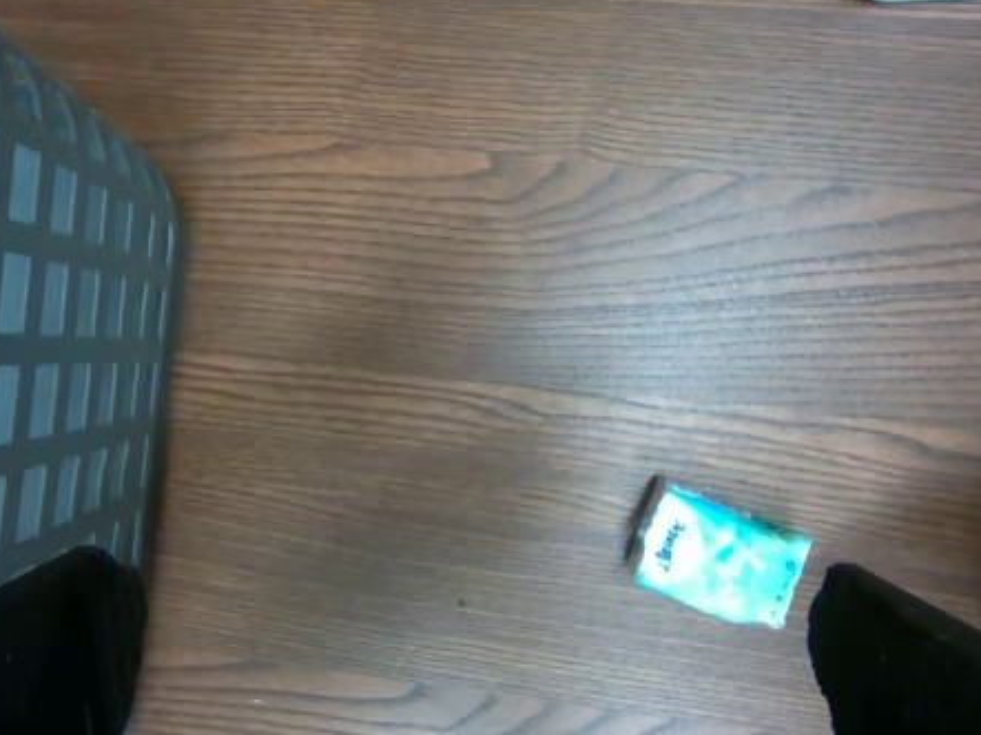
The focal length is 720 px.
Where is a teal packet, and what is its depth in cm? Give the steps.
Location: (720, 558)
Edges: (638, 526), (794, 589)
Span in pixels = sqrt((794 - 638)^2 + (589 - 526)^2) = 168 px
Real span ≈ 7.7 cm
Distance from the camera = focal length * real span / span in pixels = 720 * 7.7 / 168 = 33.0 cm
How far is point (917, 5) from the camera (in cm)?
37.2
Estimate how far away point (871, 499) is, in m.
0.365
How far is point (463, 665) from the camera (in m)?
0.379
